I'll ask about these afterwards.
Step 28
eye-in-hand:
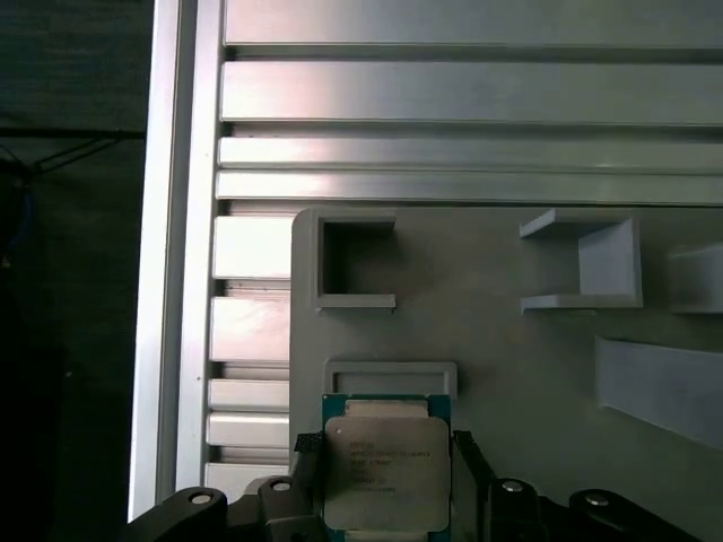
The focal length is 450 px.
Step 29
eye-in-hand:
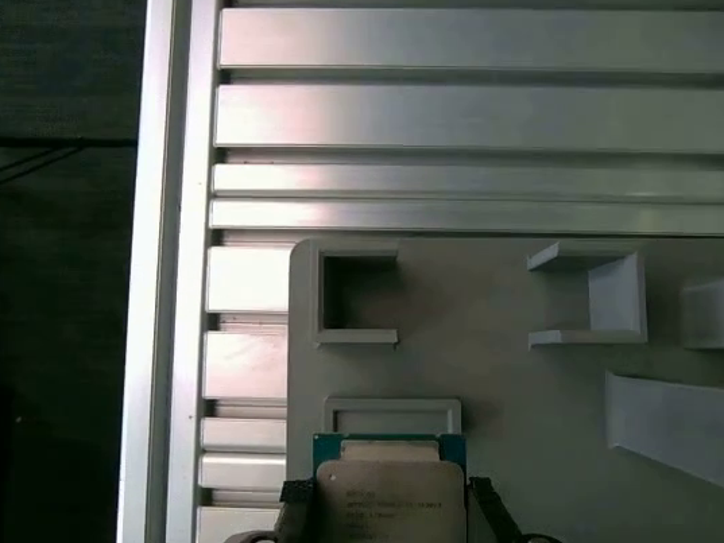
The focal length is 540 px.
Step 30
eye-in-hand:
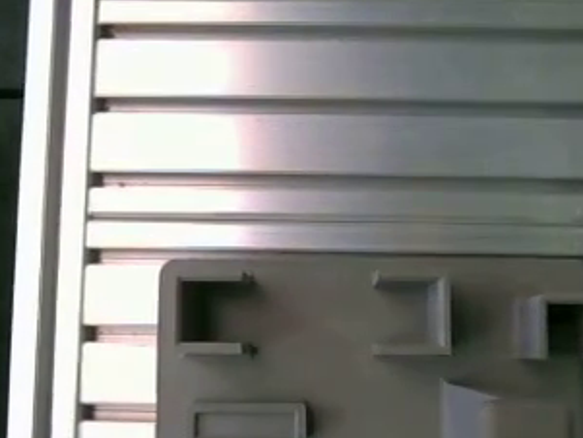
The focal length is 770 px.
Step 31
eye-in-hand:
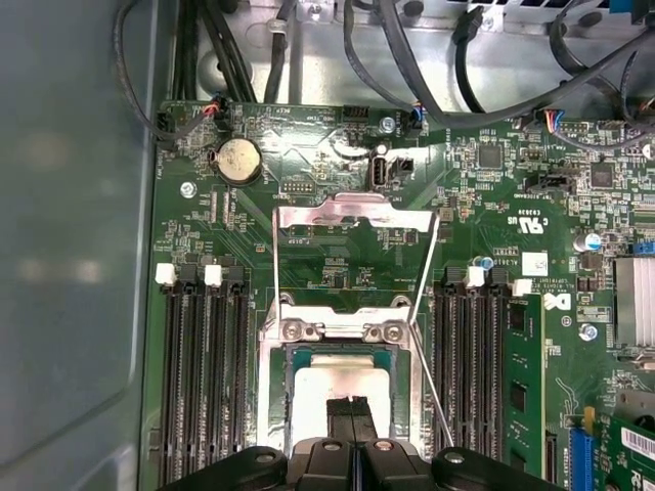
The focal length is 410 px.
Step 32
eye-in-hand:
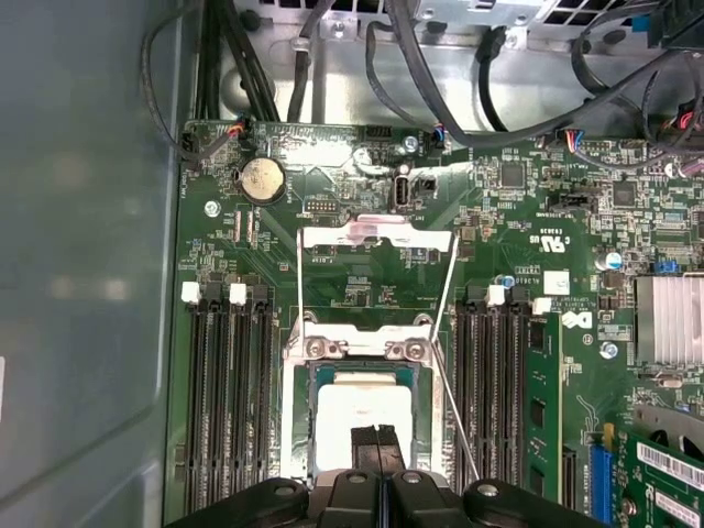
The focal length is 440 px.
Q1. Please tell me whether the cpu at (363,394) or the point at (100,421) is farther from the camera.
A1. The cpu at (363,394)

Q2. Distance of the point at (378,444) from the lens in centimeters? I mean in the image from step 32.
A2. About 13.9 centimetres

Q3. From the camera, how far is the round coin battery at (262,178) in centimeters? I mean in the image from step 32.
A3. About 20.4 centimetres

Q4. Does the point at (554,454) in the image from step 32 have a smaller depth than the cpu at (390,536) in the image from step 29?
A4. No

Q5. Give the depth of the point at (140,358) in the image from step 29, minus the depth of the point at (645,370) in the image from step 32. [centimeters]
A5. 3.3 centimetres

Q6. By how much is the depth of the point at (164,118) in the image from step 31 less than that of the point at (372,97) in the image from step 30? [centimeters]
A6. 21.8 centimetres

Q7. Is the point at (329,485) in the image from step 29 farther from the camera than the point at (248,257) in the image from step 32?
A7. No

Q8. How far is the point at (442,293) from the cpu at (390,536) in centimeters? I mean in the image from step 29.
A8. About 11.8 centimetres

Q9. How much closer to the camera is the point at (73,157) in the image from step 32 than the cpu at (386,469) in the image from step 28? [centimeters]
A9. 2.4 centimetres

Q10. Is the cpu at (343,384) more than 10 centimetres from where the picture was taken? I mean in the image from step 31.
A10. Yes

